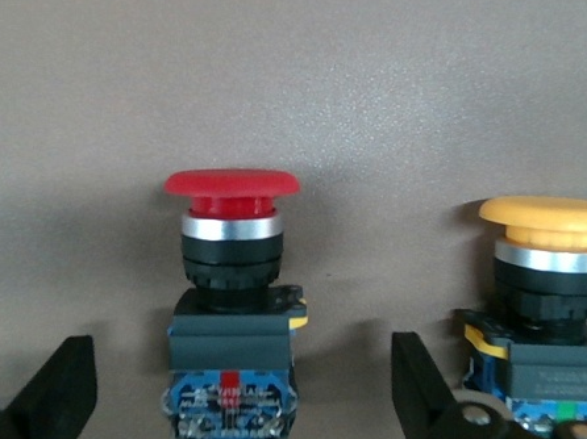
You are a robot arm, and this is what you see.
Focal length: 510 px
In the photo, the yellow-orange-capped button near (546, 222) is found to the right of the gripper.
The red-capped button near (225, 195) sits 2 in from the gripper's fingertips.
